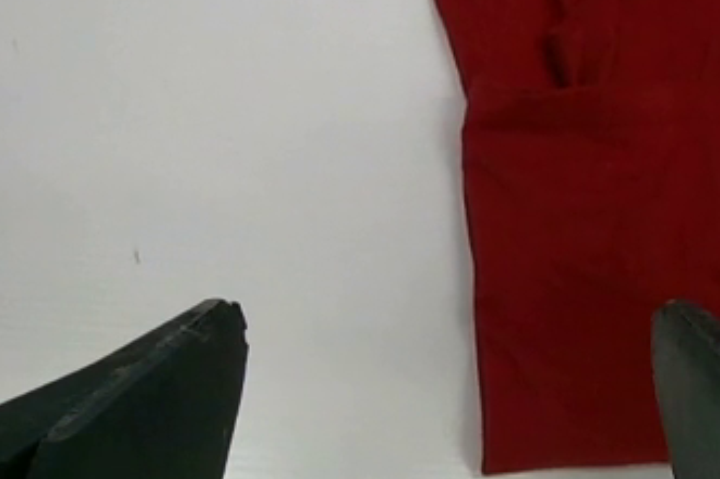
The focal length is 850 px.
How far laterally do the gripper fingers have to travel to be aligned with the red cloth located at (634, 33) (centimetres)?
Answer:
From here, 10.3 centimetres right.
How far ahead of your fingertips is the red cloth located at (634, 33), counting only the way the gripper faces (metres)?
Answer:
About 0.347 metres along the axis.
